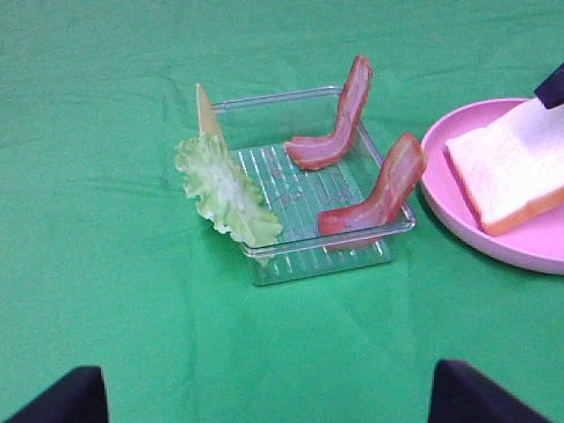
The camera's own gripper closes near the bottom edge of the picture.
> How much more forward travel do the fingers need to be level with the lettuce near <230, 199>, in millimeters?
roughly 319 millimeters
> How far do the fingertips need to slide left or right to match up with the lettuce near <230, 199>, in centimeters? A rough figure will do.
left: 2 centimeters
